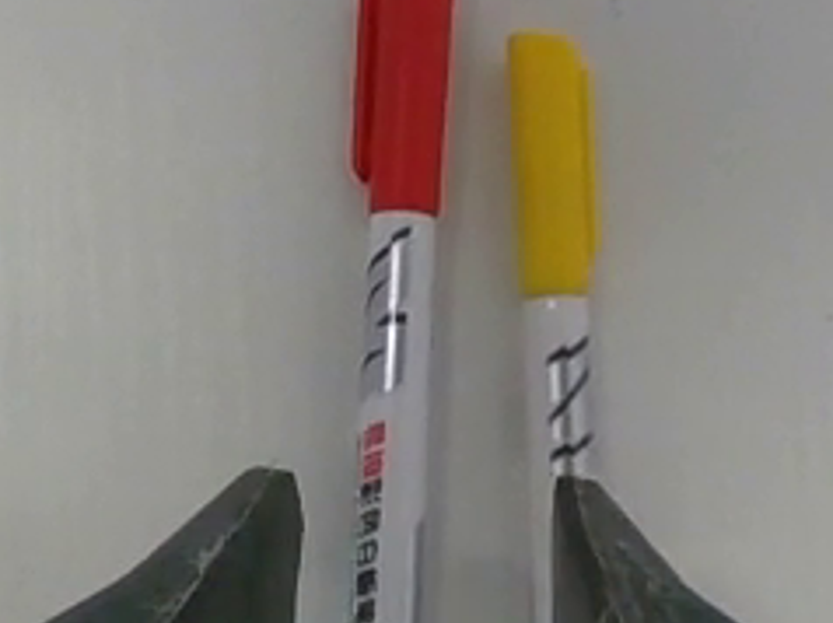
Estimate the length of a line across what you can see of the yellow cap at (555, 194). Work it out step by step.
True size ≈ 4.1 cm
Edge pixels: (549, 35), (559, 294)
Size in the image = √((559 − 549)² + (294 − 35)²) = 259 px
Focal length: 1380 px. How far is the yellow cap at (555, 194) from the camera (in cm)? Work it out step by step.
Depth = focal length × true size ÷ size in the image = 1380 × 4.1 ÷ 259 = 21.8 cm
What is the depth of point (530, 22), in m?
0.223
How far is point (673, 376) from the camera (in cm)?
22.2
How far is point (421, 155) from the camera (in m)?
0.208
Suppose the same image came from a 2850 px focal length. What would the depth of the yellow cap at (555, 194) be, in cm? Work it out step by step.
Depth = focal length × true size ÷ size in the image = 2850 × 4.1 ÷ 259 = 45.1 cm
